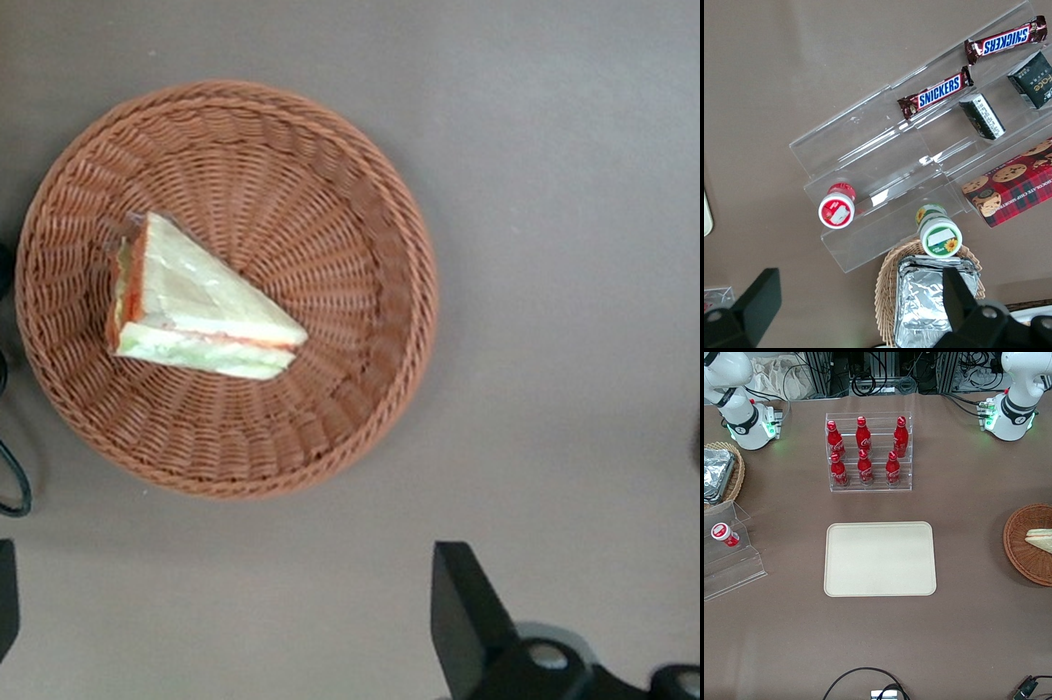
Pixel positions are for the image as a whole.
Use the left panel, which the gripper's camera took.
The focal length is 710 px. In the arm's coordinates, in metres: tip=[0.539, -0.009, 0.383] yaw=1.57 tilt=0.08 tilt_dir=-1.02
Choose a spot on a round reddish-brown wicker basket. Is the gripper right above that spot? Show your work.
Round reddish-brown wicker basket: at (334, 206)
Spot straight below the gripper: (295, 293)
Offset right in the image ≈ 0.028 m
Offset up in the image ≈ 0.063 m
Image right, in the arm's axes = (cos(yaw), sin(yaw)) = (cos(1.57), sin(1.57)) = (0.001, 1.000)
Image up, in the arm's axes = (-sin(yaw), cos(yaw)) = (-1.000, 0.001)
Move = offset right × image right + offset up × image up = 0.028 × (0.001, 1.000) + 0.063 × (-1.000, 0.001) = (-0.063, 0.028) m
New position = tip + move = (0.539, -0.009) + (-0.063, 0.028) = (0.476, 0.019) m
Distance to move = √((-0.063)² + 0.028²) = 0.069 m
Lined up (within 0.02 m)? 0.069 ≥ 0.02, so no
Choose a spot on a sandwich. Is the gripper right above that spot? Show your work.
Sandwich: at (196, 317)
Spot straight below the gripper: (295, 293)
Offset right in the image ≈ -0.056 m
Offset up in the image ≈ 0.001 m
Image right, in the arm's axes = (cos(yaw), sin(yaw)) = (cos(1.57), sin(1.57)) = (0.001, 1.000)
Image up, in the arm's axes = (-sin(yaw), cos(yaw)) = (-1.000, 0.001)
Move = offset right × image right + offset up × image up = -0.056 × (0.001, 1.000) + 0.001 × (-1.000, 0.001) = (-0.001, -0.056) m
New position = tip + move = (0.539, -0.009) + (-0.001, -0.056) = (0.538, -0.065) m
Distance to move = √((-0.001)² + (-0.056)²) = 0.056 m
Lined up (within 0.02 m)? 0.056 ≥ 0.02, so no
